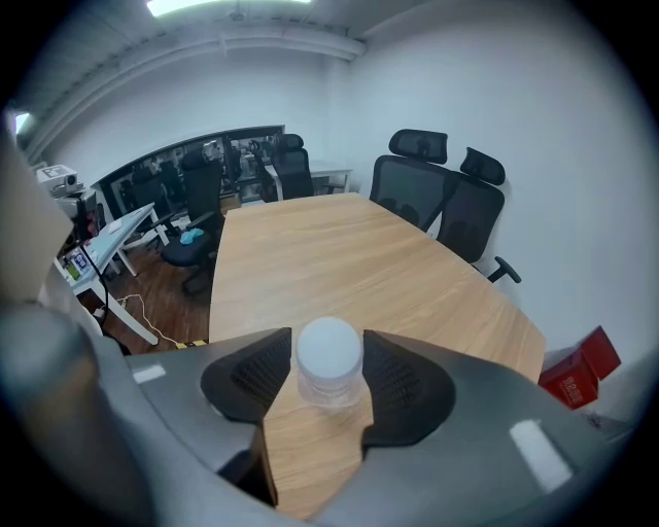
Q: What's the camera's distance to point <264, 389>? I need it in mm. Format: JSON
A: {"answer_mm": 64}
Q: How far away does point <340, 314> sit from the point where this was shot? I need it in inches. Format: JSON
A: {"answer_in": 11.9}
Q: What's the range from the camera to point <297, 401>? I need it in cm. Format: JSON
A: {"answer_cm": 18.3}
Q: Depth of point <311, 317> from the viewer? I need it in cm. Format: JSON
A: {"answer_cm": 29.3}
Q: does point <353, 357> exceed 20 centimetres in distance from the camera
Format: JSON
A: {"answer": false}
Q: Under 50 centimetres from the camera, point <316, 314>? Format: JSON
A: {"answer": true}
